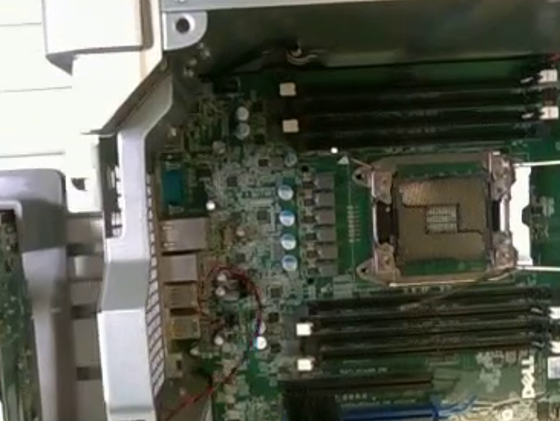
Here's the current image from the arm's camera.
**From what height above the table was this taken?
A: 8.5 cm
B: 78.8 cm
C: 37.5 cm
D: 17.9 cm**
C: 37.5 cm

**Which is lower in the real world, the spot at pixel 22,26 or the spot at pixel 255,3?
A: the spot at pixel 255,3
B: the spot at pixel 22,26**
B: the spot at pixel 22,26

